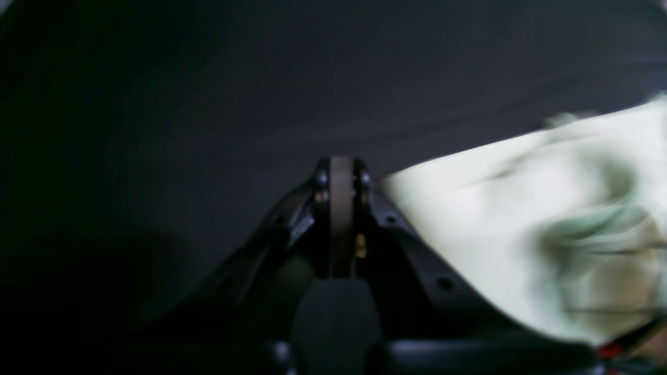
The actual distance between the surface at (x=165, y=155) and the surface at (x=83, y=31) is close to 5 inches.
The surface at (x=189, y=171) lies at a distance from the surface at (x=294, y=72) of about 4 inches.
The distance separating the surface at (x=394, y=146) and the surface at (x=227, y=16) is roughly 7 inches.
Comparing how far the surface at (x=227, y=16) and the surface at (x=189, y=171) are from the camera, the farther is the surface at (x=227, y=16).
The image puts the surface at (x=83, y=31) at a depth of 8 inches.
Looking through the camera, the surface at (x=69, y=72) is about 8 inches away.
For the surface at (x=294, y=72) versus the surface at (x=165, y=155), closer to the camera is the surface at (x=165, y=155).
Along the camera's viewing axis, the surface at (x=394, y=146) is 9 inches out.
